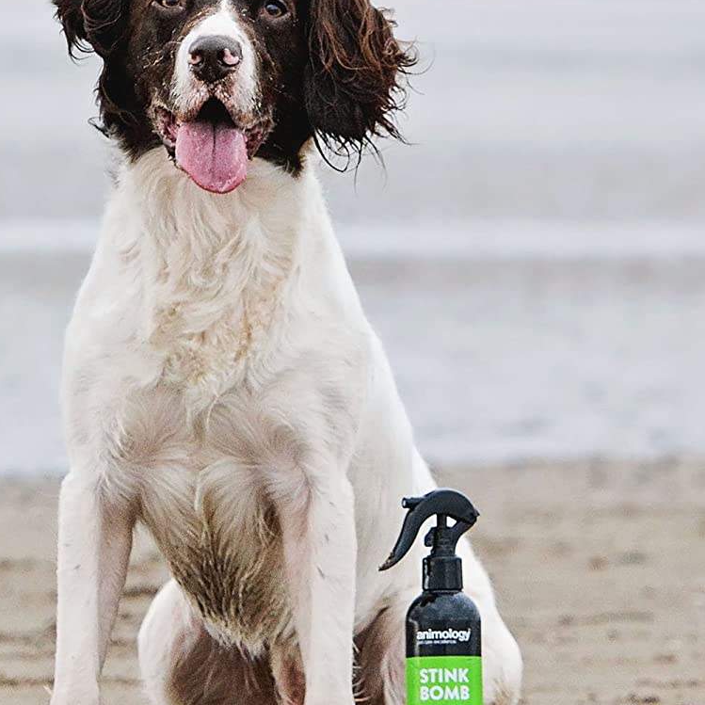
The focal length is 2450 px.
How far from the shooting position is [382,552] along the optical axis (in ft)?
18.9

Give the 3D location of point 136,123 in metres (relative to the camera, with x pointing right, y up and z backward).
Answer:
(-0.50, 0.53, -5.61)

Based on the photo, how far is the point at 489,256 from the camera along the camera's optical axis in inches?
733

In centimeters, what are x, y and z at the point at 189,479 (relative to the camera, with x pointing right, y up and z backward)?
(-36, -28, -548)

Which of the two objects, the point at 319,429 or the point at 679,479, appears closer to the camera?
the point at 319,429

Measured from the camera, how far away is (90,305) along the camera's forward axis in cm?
549

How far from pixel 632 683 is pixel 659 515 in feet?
10.2

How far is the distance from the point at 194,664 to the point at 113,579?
453mm

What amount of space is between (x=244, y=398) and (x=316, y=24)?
34.6 inches

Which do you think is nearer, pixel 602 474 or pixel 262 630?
pixel 262 630

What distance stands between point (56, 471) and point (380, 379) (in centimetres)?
562

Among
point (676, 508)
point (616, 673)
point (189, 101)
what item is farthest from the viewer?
point (676, 508)

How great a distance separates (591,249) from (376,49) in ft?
45.1

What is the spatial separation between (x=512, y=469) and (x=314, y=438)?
595 cm

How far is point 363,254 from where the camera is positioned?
60.5ft

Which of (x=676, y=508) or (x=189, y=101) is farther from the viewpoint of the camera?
(x=676, y=508)

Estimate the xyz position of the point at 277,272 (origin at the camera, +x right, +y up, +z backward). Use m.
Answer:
(-0.17, 0.18, -5.47)

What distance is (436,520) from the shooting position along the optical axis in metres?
5.49

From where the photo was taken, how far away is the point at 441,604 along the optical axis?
5260 mm

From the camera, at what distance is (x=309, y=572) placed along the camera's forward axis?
17.9 feet

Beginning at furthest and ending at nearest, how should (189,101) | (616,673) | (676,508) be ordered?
(676,508) → (616,673) → (189,101)

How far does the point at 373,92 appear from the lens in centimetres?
557

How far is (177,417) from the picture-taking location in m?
5.43
